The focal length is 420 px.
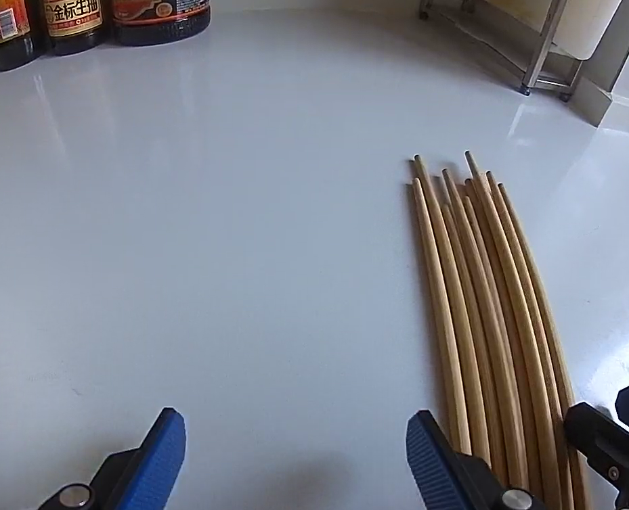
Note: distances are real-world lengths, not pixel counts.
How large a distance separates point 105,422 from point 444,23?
543 mm

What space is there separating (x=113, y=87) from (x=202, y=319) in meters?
0.230

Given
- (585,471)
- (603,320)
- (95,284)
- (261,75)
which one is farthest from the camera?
(261,75)

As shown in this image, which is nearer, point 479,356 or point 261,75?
point 479,356

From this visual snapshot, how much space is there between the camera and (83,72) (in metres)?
0.303

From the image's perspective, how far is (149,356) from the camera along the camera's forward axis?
0.145 m

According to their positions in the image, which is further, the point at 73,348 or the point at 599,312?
the point at 599,312

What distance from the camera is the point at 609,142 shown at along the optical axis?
34.2cm

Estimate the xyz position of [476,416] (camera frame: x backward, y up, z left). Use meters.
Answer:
(-0.139, -0.059, -0.062)

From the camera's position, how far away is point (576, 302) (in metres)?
0.191

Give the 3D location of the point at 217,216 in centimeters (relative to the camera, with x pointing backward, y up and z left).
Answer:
(-19.6, 1.9, 4.6)

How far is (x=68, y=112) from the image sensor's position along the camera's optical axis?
25.5cm

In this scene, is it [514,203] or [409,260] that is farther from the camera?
[514,203]

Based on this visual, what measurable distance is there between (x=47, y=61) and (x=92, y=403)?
1.229 feet

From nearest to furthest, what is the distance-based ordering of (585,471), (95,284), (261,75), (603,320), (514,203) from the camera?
(585,471) < (95,284) < (603,320) < (514,203) < (261,75)

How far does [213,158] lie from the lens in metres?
0.226

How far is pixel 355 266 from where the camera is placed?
0.607 ft

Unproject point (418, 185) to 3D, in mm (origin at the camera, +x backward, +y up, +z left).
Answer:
(-224, 39, -57)

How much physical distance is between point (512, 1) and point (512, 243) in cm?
31.7

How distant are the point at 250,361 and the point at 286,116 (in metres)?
0.173

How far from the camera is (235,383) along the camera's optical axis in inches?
5.62

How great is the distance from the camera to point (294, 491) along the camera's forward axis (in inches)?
4.73

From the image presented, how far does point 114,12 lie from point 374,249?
351 mm
